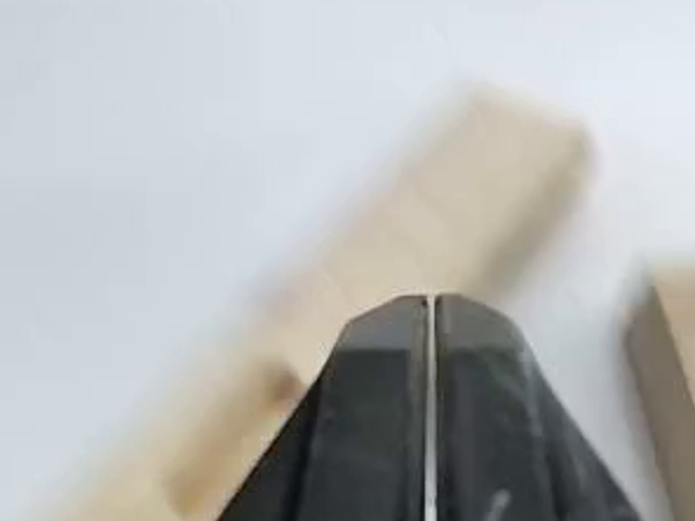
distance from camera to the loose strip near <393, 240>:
0.16 meters
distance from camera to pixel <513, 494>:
0.06 meters
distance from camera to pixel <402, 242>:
0.16 meters
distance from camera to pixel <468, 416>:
0.07 meters
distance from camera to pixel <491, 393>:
0.07 meters
